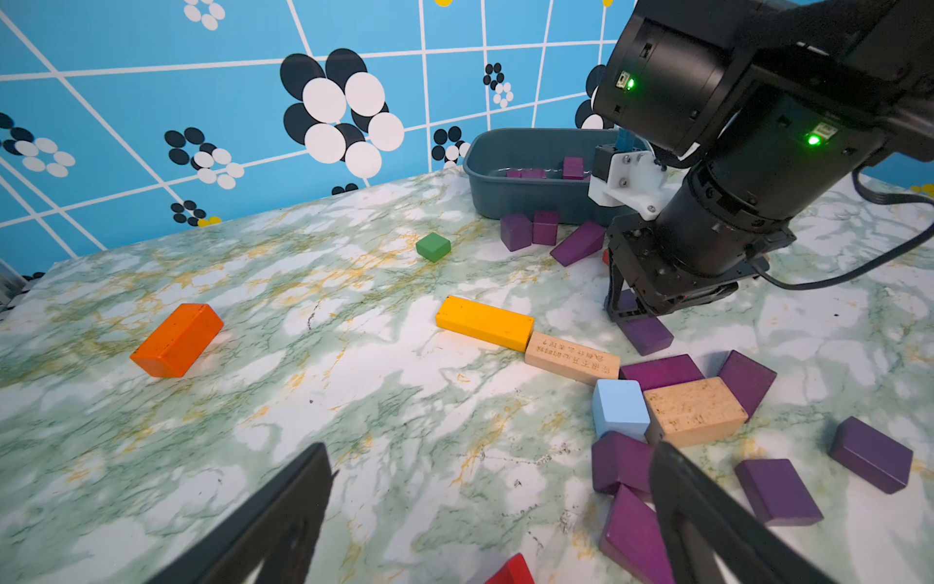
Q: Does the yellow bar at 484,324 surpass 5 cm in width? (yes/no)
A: No.
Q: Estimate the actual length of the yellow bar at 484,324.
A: 9.1 cm.
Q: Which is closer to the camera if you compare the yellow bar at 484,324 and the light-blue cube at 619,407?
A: The light-blue cube.
